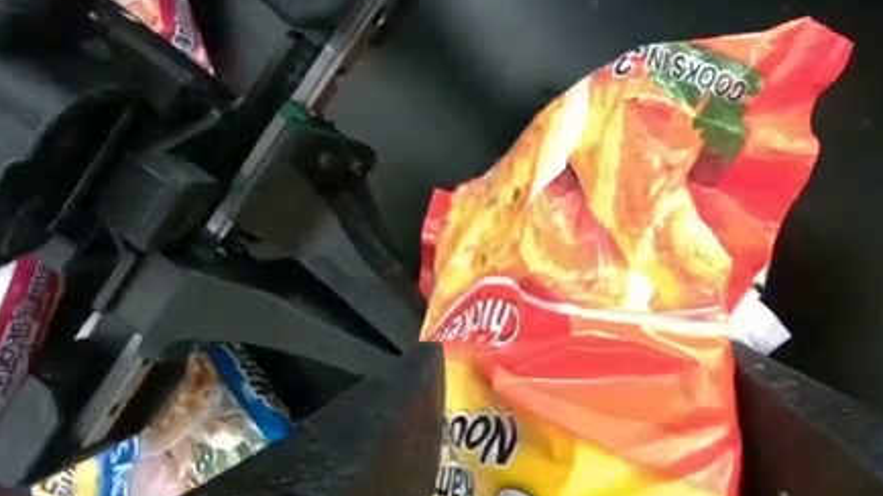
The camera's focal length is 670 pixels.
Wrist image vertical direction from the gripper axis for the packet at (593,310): up
